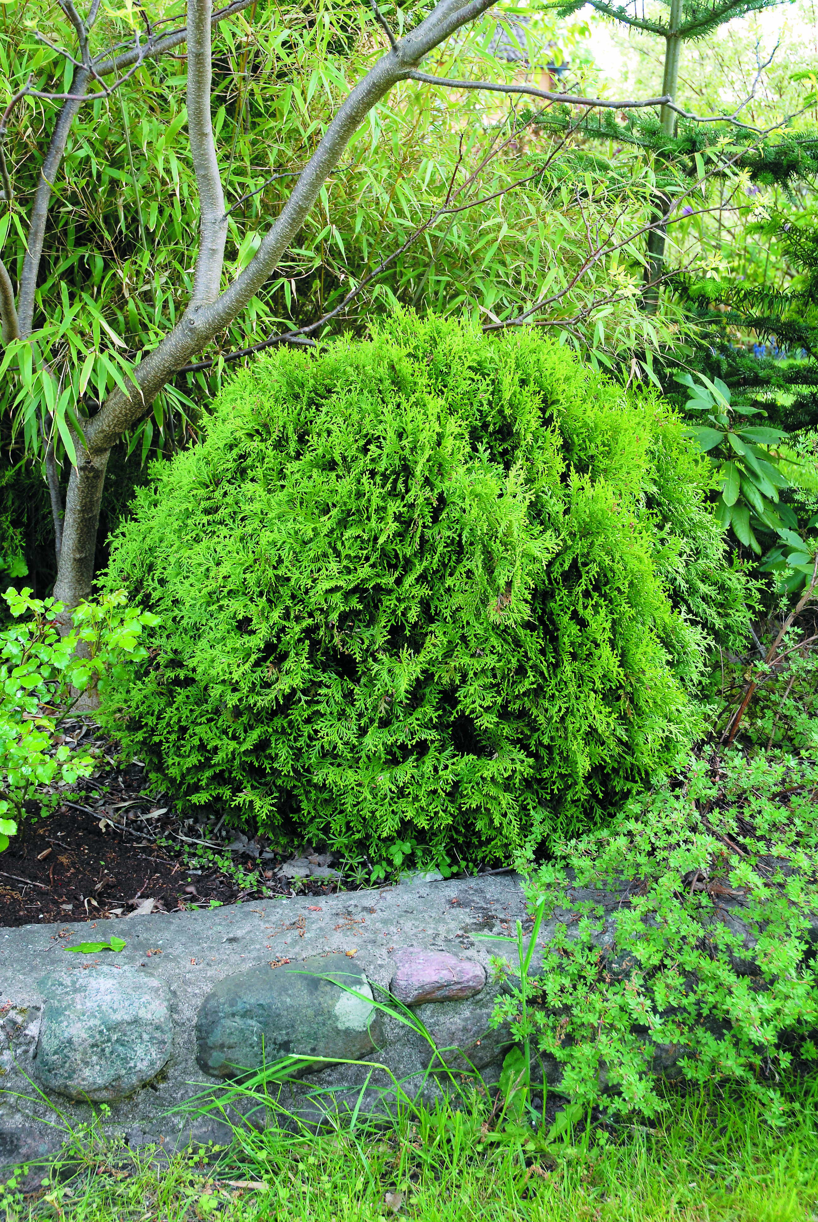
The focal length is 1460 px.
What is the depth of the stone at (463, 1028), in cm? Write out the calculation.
Edge pixels: (420, 1020), (497, 994)
Real span ≈ 13.1 cm
Apparent span = √((497 - 420)² + (1020 - 994)²) = 81 px
Depth = focal length × real span / apparent span = 1460 × 13.1 / 81 = 236.1 cm
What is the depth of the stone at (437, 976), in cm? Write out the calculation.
Edge pixels: (392, 976), (484, 985)
Real span ≈ 15.1 cm
Apparent span = √((484 - 392)² + (985 - 976)²) = 92 px
Depth = focal length × real span / apparent span = 1460 × 15.1 / 92 = 239.6 cm
